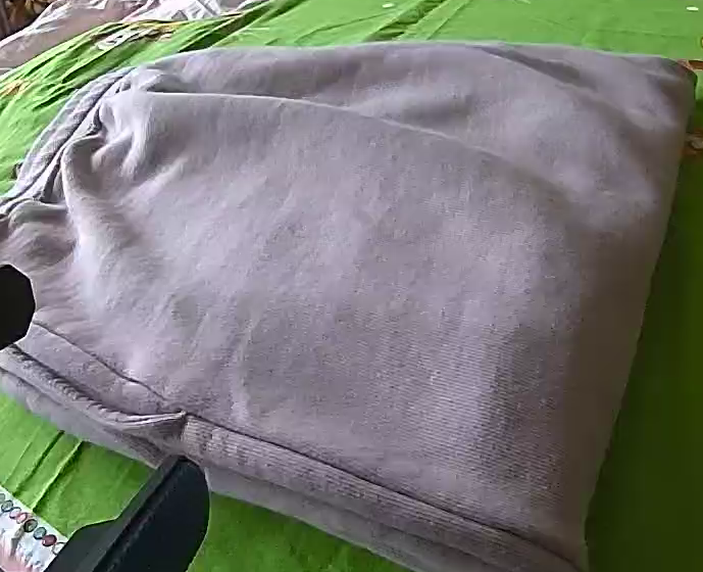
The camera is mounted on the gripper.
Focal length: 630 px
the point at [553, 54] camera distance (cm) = 30
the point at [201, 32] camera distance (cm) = 60
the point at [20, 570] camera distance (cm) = 19
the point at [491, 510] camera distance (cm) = 14
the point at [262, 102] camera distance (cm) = 27
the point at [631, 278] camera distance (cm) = 19
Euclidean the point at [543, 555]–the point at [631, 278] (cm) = 10
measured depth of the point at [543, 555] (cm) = 13
